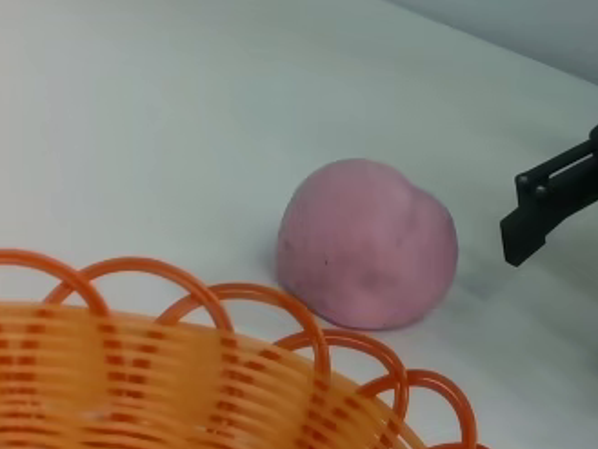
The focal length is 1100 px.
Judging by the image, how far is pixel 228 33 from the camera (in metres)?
0.701

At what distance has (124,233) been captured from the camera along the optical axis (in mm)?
400

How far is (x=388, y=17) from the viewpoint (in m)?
0.888

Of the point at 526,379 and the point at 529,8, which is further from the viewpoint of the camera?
the point at 529,8

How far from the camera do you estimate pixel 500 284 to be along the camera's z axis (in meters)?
0.462

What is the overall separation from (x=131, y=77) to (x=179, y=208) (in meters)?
0.155

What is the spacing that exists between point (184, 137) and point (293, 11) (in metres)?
0.321

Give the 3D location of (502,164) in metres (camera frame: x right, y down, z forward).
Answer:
(0.114, -0.034, 0.614)

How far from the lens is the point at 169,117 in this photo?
0.530m

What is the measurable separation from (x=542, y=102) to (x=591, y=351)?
38.2cm

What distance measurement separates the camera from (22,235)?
0.382 m

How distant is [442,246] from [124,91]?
214 millimetres

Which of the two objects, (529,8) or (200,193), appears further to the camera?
(529,8)

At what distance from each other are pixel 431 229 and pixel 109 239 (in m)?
0.113

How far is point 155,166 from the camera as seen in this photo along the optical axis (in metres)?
0.467

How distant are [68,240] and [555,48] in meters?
0.622

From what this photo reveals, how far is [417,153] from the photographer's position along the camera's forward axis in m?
0.591

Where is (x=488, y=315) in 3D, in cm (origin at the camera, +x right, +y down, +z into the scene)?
(7.4, 3.6, 43.0)

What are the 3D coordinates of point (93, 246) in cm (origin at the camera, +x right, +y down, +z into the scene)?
(-6.9, 0.7, 38.4)

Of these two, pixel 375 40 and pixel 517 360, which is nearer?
pixel 517 360

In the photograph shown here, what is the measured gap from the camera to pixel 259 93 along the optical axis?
1.984 ft
